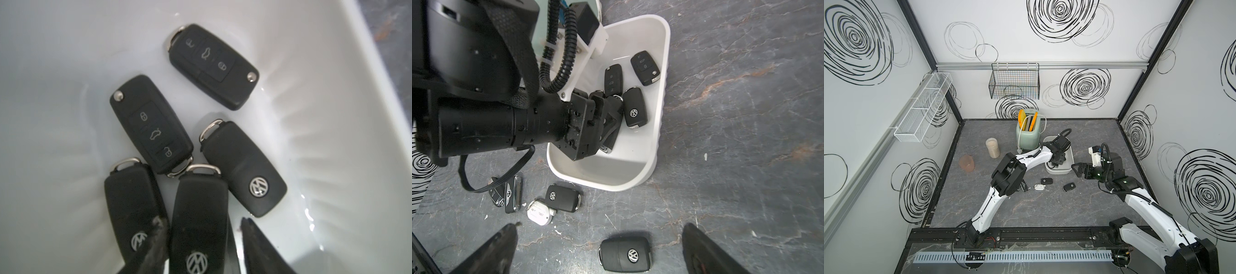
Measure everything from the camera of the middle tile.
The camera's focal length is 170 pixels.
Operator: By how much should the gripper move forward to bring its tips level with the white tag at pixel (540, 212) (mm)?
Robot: Approximately 138 millimetres.
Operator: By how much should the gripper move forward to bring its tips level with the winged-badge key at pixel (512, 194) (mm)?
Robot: Approximately 182 millimetres.
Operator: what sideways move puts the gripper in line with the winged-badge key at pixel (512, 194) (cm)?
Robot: Left by 17.3 centimetres.
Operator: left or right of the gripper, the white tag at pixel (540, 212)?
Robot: Left.
